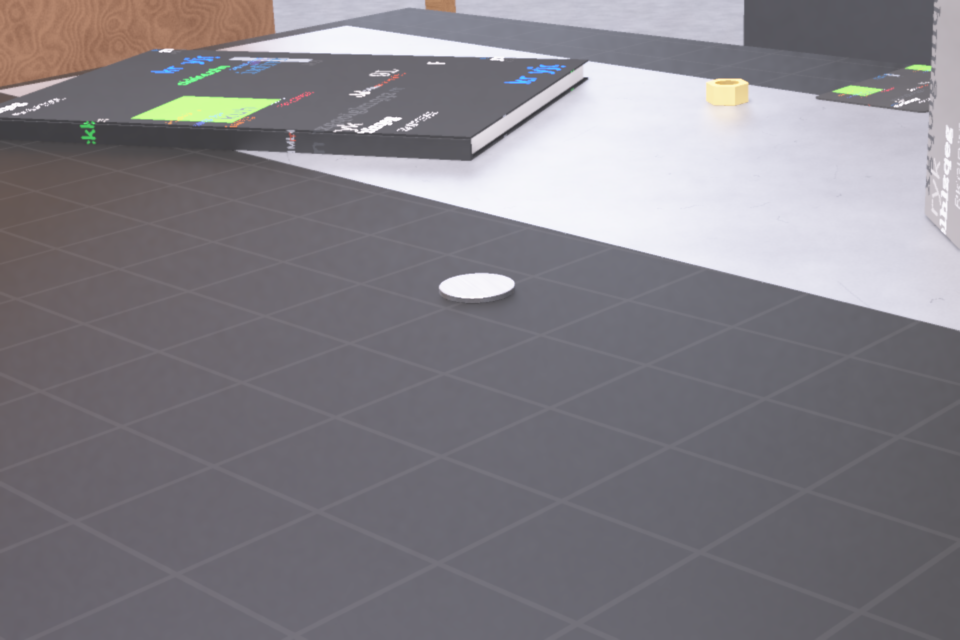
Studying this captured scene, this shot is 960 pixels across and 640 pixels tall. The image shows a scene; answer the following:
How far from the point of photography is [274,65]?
80.6 cm

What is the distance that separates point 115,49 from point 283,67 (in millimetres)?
291

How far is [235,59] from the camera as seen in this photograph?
826mm

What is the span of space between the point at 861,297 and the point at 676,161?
0.17 metres

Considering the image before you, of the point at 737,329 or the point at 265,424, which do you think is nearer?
the point at 265,424

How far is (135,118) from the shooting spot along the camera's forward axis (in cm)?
70.5

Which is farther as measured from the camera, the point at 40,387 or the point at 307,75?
the point at 307,75

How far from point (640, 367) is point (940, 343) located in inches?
3.16

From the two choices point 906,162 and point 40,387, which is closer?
point 40,387

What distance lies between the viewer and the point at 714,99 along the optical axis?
0.72 metres

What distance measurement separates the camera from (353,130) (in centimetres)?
66.6

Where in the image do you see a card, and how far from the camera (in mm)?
(889,91), 731 mm

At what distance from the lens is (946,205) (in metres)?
0.53

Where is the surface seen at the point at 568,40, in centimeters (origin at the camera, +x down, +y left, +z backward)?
(-14.9, -4.7, -89.1)

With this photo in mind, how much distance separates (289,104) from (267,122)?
0.113 ft

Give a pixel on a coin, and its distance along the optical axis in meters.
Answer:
(477, 288), 0.494 meters

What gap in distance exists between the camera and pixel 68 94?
0.76m

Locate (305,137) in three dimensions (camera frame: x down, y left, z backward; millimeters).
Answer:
(-73, 70, -670)

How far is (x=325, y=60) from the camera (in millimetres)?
813
